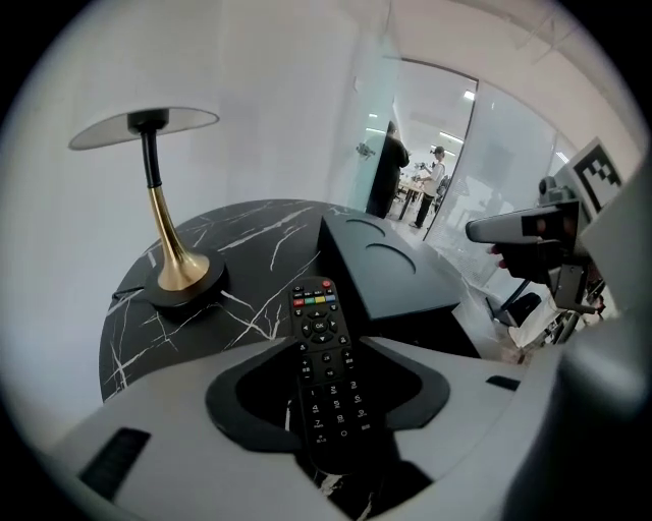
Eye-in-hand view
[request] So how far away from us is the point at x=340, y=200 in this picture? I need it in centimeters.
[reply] It's roughly 119.0 cm from the lens.
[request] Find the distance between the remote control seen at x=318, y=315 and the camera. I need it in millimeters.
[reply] Around 113 mm.
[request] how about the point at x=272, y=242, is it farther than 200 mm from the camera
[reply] yes
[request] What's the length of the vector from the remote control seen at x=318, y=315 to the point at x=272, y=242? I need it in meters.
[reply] I'd say 0.246 m.
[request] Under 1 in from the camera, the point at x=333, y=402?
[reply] no
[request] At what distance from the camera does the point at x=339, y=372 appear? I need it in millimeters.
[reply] Depth: 94 mm.
